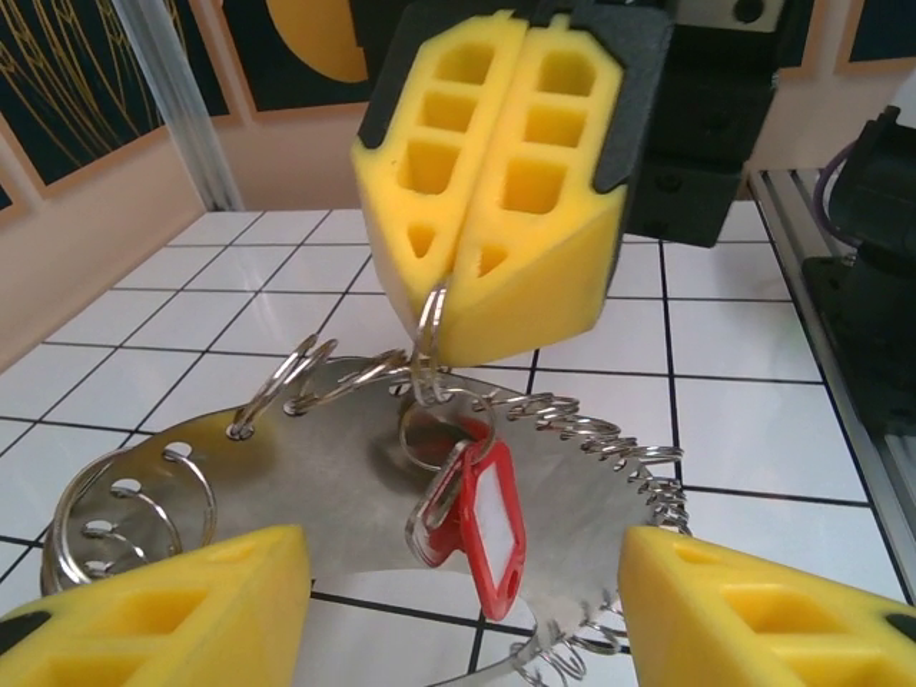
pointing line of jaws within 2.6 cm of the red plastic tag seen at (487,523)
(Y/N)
Y
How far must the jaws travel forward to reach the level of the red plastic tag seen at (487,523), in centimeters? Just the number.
2.0
